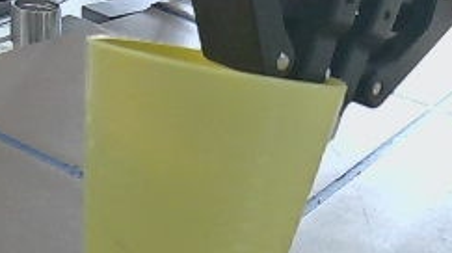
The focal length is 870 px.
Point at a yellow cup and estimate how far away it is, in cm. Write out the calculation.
Position in the image: (203, 151)
Edges: (86, 176), (296, 223)
Apparent size = √((296 − 86)² + (223 − 176)²) = 215 px
True size ≈ 6.9 cm
Distance = focal length × true size / apparent size = 870 × 6.9 / 215 = 27.9 cm
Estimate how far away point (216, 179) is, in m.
0.259
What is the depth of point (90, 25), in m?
1.078
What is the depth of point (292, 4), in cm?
27.3
